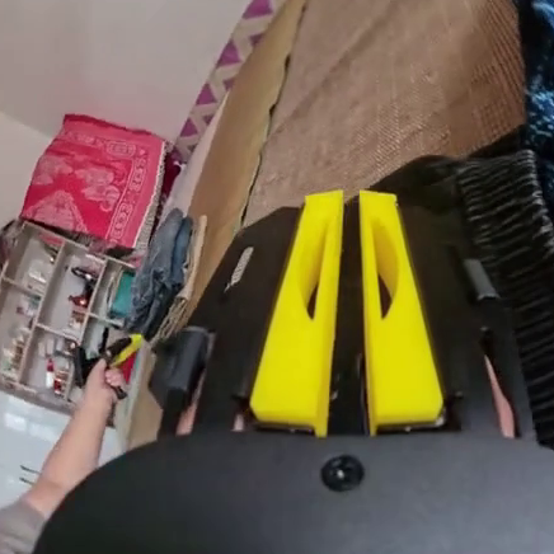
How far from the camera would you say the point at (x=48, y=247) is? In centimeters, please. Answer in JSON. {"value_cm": 315}
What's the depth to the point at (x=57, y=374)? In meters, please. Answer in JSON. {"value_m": 3.01}
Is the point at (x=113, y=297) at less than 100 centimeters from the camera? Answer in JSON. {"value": false}
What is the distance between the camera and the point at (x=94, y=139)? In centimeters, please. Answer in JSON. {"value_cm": 298}
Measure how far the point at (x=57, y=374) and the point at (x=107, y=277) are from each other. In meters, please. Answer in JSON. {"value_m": 0.99}
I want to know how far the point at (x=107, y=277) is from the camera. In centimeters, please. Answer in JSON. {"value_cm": 328}
